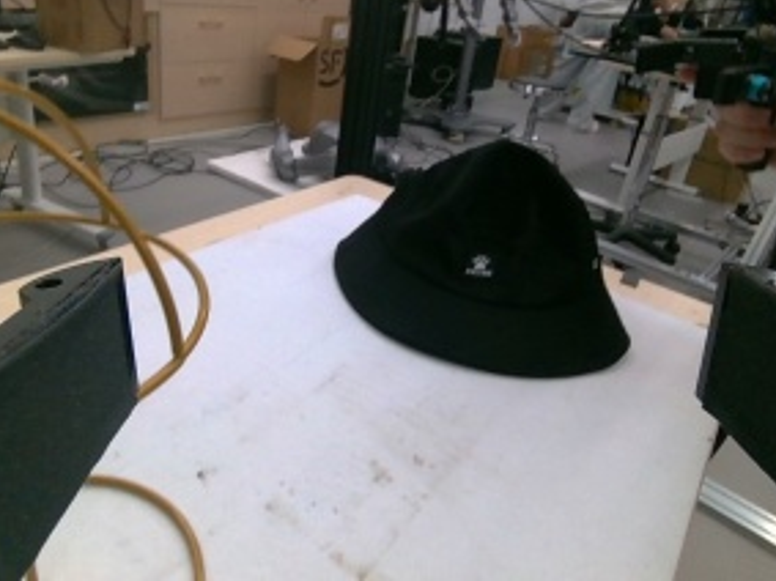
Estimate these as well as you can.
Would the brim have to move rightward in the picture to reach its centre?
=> no
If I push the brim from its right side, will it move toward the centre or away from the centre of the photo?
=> toward the centre
